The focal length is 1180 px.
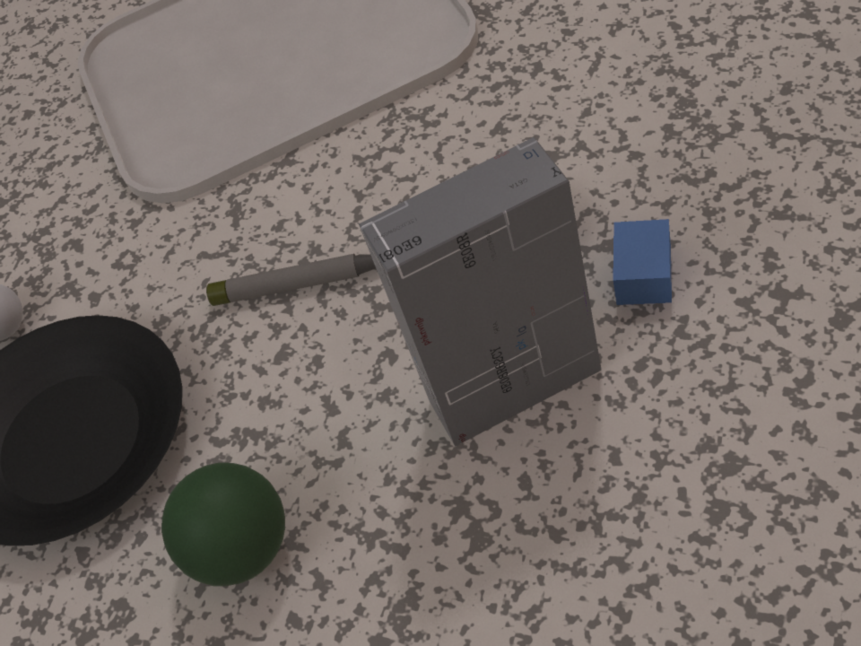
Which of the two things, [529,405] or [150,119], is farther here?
[150,119]

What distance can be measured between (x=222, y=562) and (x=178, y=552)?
2.5cm

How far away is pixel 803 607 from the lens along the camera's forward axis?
58.4 centimetres

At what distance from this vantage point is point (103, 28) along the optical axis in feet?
3.181

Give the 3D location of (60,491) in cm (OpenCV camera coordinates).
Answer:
(-22.5, 10.2, 71.5)

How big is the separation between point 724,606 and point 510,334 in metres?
0.176

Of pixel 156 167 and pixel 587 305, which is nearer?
pixel 587 305

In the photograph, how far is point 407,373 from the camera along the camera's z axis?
0.716 metres

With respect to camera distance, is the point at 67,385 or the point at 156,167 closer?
the point at 67,385

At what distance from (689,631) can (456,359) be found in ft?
0.592

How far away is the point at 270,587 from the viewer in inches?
25.67

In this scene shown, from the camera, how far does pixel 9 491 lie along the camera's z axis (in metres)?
0.722

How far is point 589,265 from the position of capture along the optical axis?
0.735 metres

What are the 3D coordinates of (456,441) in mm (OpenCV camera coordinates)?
(15, 68, 676)

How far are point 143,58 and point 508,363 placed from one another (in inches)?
18.60

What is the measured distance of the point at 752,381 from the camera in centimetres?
66.3

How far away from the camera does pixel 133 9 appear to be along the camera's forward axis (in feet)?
3.202
